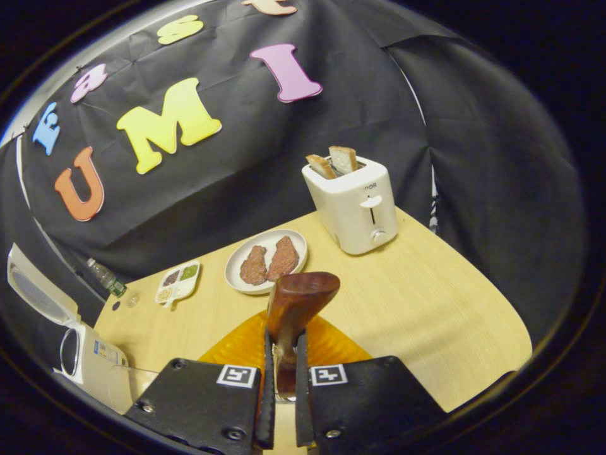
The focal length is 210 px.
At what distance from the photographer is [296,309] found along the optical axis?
0.269 ft

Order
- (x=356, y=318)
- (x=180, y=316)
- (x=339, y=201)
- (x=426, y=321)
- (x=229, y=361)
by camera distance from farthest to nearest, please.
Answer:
(x=180, y=316), (x=339, y=201), (x=356, y=318), (x=426, y=321), (x=229, y=361)

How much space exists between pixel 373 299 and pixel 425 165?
2.477 ft

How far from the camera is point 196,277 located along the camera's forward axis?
47.0 cm

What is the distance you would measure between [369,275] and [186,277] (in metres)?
0.474

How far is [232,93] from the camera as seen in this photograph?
1.614 ft

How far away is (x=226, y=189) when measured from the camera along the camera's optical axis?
62.1 centimetres

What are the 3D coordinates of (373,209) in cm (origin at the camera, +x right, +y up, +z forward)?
(11.3, 3.3, 30.9)

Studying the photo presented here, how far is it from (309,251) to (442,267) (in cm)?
27.6

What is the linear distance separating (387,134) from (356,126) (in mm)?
131

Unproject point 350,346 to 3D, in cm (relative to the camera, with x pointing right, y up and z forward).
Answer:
(2.8, -7.1, 8.9)

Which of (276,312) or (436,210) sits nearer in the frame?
(276,312)

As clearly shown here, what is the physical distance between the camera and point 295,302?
79 mm

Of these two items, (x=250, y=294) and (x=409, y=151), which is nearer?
(x=250, y=294)

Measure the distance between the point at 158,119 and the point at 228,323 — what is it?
0.738 metres

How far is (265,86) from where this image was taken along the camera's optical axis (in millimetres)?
501

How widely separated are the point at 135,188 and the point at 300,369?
2.583ft

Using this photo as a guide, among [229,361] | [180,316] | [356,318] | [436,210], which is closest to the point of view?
[229,361]

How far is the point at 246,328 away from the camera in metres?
0.104

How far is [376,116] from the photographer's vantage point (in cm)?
61.0

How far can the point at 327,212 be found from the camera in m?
0.367

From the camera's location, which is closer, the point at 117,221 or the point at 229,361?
the point at 229,361

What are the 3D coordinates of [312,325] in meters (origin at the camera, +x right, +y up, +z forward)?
(0.007, -0.068, 0.111)
